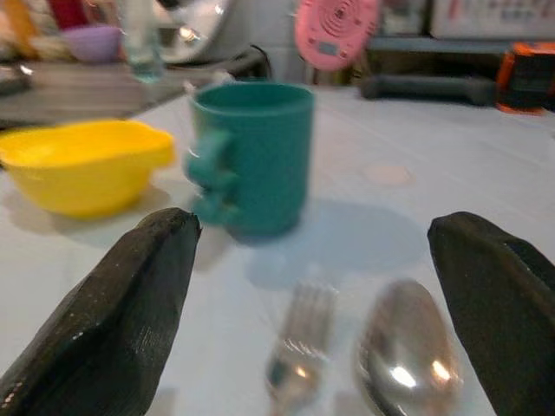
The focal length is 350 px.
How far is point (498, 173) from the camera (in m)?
0.338
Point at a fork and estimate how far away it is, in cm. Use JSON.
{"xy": [299, 354], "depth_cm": 16.1}
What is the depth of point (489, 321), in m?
0.074
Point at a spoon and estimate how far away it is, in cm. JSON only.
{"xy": [408, 351], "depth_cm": 14.7}
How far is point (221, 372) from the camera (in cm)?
16.3
